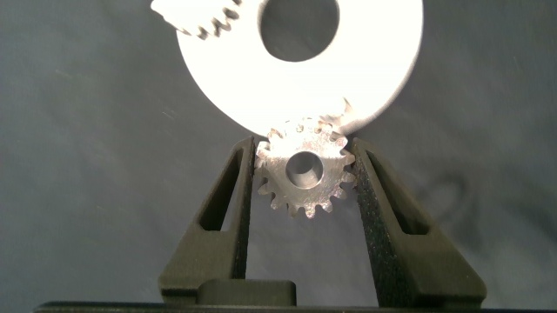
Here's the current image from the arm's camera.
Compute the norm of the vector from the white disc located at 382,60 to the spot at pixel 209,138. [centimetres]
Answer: ~11.7 centimeters
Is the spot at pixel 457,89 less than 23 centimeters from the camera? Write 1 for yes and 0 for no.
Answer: 1
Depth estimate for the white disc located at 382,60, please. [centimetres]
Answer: ~16.6 centimeters
